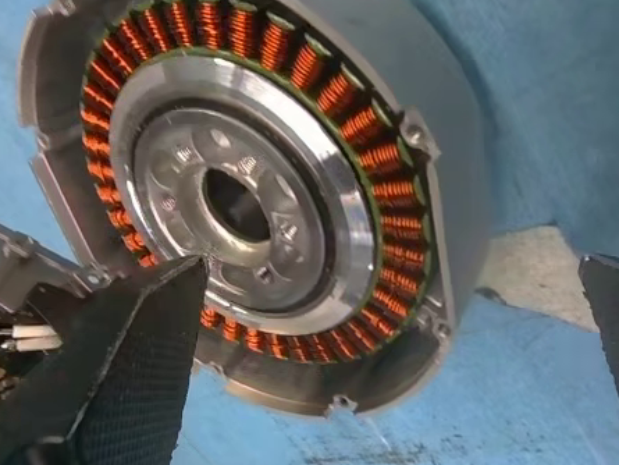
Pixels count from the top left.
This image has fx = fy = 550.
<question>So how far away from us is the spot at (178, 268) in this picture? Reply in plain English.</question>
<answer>The spot at (178, 268) appears at a camera distance of 9.5 cm.</answer>
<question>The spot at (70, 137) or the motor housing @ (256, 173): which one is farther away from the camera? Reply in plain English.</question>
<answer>Looking at the spot at (70, 137) and the motor housing @ (256, 173), the one further back is the spot at (70, 137).</answer>
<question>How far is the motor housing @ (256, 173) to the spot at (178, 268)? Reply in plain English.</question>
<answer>The distance from the motor housing @ (256, 173) to the spot at (178, 268) is 2.1 cm.</answer>
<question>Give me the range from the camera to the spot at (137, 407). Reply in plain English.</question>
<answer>Seen from the camera, the spot at (137, 407) lies at a depth of 7.2 cm.</answer>
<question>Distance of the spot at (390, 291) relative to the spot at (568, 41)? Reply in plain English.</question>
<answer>A string stretched from the spot at (568, 41) to the spot at (390, 291) would measure 5.3 cm.</answer>
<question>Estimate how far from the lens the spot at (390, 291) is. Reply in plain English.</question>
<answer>The distance from the camera to the spot at (390, 291) is 10.0 cm.</answer>
